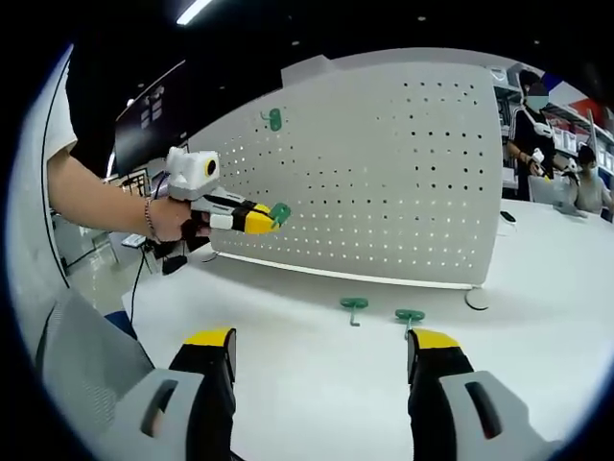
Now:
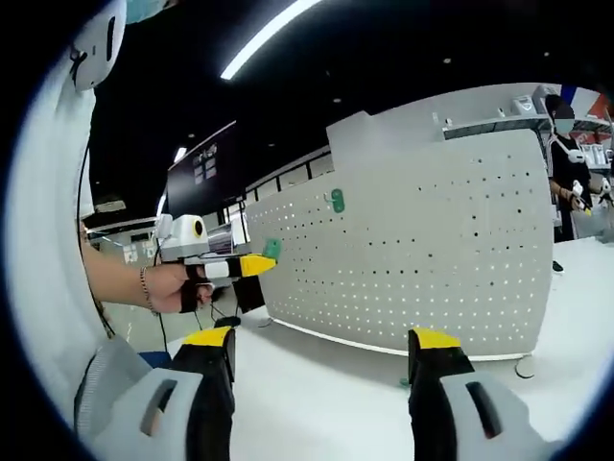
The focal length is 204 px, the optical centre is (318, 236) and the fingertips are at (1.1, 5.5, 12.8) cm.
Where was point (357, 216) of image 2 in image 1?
[299, 138]
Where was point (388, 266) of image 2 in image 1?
[333, 195]
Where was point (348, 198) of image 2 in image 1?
[289, 120]
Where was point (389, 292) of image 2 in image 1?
[334, 222]
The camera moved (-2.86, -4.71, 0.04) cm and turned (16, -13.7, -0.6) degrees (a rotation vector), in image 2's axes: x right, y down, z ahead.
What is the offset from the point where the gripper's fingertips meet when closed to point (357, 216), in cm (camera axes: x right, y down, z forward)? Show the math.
Match in image 1: (299, 138)
Lens distortion: too large to triangulate
Estimated depth ≈ 35.7 cm
Right of the camera = (x - centre x) × depth / focal length = (357 - 318) × 35.7 / 204 = 6.8 cm
Down from the camera = (y - centre y) × depth / focal length = (216 - 236) × 35.7 / 204 = -3.5 cm
Offset = (right, down, depth) - fingertips = (6.8, -3.5, 35.7) - (1.1, 5.5, 12.8) = (5.7, -9.0, 22.9) cm
Between the fingers? no
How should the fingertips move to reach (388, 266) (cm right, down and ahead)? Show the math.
Match in image 1: (333, 195)
Lens distortion: too large to triangulate
Estimated depth ≈ 33.3 cm
Right of the camera ≈ 11.9 cm
Down from the camera ≈ 5.2 cm
Offset = (right, down, depth) - fingertips = (11.9, 5.2, 33.3) - (1.1, 5.5, 12.8) = (10.8, -0.3, 20.5) cm
Between the fingers? no
